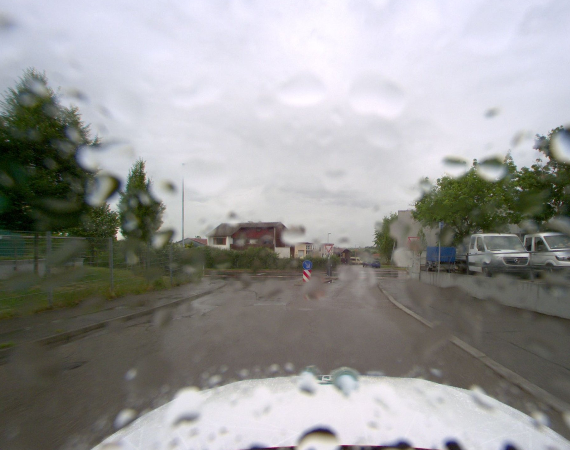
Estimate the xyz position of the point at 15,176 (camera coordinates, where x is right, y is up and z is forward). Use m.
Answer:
(-9.02, 1.51, 12.06)

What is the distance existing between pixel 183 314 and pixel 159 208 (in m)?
11.8

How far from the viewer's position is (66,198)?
12.3 meters

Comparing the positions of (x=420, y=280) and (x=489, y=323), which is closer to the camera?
(x=489, y=323)

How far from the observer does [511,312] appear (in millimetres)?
7193

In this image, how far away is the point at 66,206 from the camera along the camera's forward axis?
40.6ft

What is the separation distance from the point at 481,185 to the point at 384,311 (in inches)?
579

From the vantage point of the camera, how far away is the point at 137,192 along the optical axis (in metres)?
18.6

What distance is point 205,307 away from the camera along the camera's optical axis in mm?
10365

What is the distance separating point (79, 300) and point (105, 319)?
291cm

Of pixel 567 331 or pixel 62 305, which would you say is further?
pixel 62 305

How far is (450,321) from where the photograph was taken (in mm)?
6566

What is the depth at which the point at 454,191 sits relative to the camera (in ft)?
65.4

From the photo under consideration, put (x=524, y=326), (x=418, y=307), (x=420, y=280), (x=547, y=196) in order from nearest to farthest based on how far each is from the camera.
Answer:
(x=524, y=326), (x=418, y=307), (x=420, y=280), (x=547, y=196)

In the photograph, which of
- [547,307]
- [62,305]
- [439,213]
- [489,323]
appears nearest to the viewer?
[489,323]

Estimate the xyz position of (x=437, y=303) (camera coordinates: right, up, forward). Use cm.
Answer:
(512, -257, 942)

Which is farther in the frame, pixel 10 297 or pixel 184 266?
pixel 184 266

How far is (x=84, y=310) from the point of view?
9.26 m

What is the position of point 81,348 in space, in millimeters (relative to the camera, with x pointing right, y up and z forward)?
(-3625, -2230, 5879)

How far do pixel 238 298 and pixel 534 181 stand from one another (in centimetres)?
2162

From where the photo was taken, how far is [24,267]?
1443 cm

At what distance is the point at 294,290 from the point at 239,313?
257 inches

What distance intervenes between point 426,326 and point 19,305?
9955 mm
